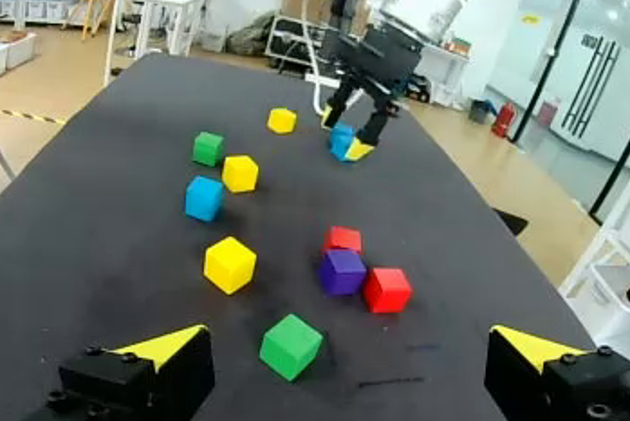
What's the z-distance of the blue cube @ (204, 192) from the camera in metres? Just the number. 0.350
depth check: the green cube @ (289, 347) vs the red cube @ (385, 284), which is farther red cube
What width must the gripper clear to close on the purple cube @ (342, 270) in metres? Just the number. 0.041
